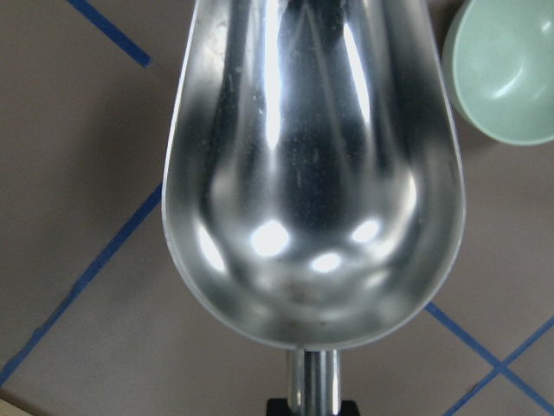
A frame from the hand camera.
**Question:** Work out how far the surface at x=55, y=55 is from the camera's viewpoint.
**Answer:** 30.5 centimeters

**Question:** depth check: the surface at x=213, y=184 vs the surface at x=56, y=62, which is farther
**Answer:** The surface at x=56, y=62

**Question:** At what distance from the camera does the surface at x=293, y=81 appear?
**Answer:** 16.0 centimeters

